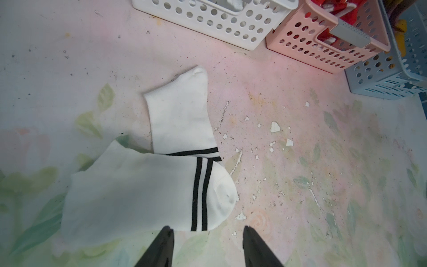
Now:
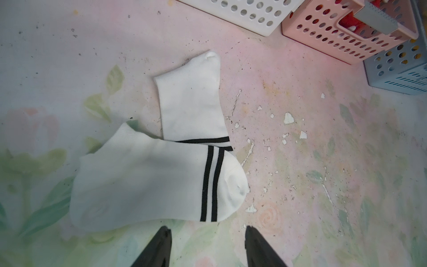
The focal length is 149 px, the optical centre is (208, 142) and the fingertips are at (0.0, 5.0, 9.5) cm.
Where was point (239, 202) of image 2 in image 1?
[228, 210]
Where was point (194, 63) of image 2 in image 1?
[182, 79]
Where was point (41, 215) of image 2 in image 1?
[33, 233]
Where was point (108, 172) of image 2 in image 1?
[99, 188]
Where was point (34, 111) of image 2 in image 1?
[26, 131]
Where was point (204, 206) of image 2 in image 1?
[195, 216]
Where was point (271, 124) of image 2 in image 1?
[258, 133]
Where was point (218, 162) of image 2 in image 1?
[207, 173]
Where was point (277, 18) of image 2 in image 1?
[260, 35]
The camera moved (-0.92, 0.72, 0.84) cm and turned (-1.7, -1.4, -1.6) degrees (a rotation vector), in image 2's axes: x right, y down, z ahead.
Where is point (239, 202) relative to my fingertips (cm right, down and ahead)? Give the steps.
Same point in image 1: (228, 210)
Lens distortion: small
With the camera's turn undone = (228, 210) rotated by (1.7, 1.4, 1.6) degrees = (230, 206)
Disparity in x = 230 - 239 = -9 px, too small to triangulate
Depth ~ 17.6 cm
Right of the camera ~ 3.6 cm
Down from the camera ~ 6.5 cm
From the fingertips = (right, down, depth) - fingertips = (3.6, 6.5, 17.6) - (0.0, 5.0, 9.5) = (3.6, 1.5, 8.1) cm
Would the fingertips close on that exact spot? no
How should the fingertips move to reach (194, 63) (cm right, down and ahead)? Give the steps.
Same point in image 1: (182, 79)
Lens distortion: small, but non-square pixels can throw off triangulation
Depth ~ 18.0 cm
Right of the camera ~ -1.8 cm
Down from the camera ~ -8.9 cm
From the fingertips = (right, down, depth) - fingertips = (-1.8, -8.9, 18.0) - (0.0, 5.0, 9.5) = (-1.8, -13.9, 8.5) cm
Would the fingertips close on that exact spot? no
